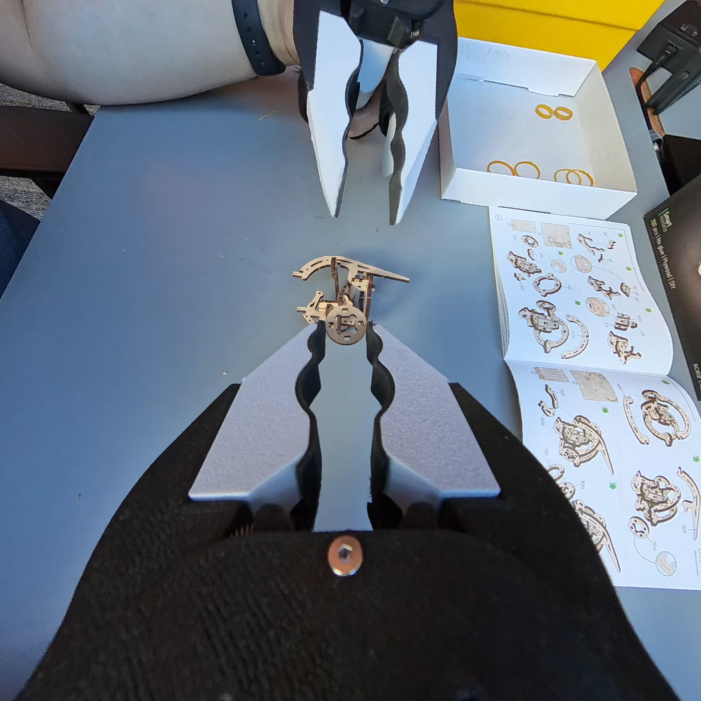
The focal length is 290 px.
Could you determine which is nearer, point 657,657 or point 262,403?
point 262,403

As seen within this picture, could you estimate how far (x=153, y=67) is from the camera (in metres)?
0.25

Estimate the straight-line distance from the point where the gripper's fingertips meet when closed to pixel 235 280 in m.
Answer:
0.13

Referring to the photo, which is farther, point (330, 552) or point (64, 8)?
point (64, 8)

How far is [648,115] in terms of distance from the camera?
0.36 meters

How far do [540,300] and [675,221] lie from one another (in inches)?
6.29

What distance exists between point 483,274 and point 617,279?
12.4 centimetres

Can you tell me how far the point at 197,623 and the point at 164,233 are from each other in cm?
27.4

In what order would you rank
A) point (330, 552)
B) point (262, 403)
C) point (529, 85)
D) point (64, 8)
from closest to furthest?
1. point (330, 552)
2. point (262, 403)
3. point (64, 8)
4. point (529, 85)

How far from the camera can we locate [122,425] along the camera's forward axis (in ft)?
0.64

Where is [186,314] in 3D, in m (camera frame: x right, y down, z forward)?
(-0.124, -0.027, 0.222)

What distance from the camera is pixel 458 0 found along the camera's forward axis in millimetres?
296

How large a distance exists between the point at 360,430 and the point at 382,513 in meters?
0.05

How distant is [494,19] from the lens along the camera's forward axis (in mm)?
309

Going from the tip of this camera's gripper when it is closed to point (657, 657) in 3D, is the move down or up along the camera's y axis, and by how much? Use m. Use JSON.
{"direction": "down", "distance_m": 0.204}

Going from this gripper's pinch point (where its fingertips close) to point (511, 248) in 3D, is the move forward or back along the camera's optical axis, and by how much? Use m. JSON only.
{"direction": "forward", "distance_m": 0.115}

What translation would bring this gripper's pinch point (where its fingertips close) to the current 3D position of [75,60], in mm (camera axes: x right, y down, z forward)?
(-223, -223, 86)

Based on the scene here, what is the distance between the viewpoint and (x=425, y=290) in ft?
0.82

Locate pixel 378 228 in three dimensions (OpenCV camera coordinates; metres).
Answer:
(0.025, -0.109, 0.264)

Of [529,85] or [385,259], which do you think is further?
[529,85]

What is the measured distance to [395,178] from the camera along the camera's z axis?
18.4 centimetres

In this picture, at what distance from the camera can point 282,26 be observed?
22.6cm

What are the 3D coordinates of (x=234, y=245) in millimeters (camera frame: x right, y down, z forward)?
(-96, -88, 245)

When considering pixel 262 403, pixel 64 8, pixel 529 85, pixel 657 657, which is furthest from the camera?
pixel 529 85

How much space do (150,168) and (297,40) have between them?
0.18 m

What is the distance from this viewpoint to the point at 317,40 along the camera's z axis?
161mm

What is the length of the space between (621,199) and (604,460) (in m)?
0.23
